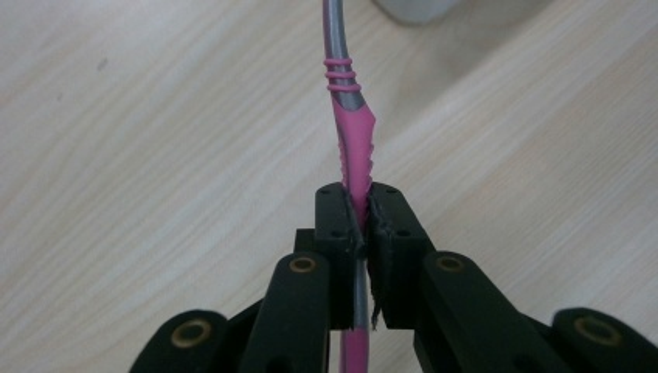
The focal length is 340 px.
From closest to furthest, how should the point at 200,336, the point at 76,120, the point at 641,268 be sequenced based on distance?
the point at 200,336 < the point at 641,268 < the point at 76,120

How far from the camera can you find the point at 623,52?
18.9cm

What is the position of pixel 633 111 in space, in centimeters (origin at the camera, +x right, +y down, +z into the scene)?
(16.9, -4.1, 18.4)

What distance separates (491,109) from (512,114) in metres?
0.012

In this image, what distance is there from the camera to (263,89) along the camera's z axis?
0.649 ft

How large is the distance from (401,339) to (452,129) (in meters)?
0.116

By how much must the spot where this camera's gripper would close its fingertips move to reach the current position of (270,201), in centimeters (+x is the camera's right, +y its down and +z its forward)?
(-4.2, 0.2, 7.5)

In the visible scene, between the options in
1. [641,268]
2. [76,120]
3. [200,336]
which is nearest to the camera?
[200,336]

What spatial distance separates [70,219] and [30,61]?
10.7cm

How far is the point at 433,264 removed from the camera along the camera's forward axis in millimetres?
69

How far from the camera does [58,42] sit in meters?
0.211

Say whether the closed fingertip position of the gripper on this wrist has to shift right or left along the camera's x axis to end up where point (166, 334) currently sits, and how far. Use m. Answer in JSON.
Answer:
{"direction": "left", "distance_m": 0.037}

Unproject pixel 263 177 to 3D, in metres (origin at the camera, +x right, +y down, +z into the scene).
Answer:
(-0.036, -0.004, 0.190)

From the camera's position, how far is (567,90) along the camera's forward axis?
187 millimetres

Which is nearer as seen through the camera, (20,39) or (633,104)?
(633,104)

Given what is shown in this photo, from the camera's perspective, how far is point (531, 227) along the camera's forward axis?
178mm

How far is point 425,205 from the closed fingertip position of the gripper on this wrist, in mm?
82

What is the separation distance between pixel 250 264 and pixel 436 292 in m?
0.138

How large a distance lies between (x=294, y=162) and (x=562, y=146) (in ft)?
0.487

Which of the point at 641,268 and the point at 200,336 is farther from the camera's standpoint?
the point at 641,268

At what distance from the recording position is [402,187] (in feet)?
0.607

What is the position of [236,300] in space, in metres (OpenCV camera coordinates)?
(-0.049, 0.062, 0.180)

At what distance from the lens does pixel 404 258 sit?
0.244 ft

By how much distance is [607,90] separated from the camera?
0.186 metres

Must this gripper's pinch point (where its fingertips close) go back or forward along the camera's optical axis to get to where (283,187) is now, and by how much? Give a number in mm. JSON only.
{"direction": "forward", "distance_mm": 76}

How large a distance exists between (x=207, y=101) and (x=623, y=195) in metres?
0.237
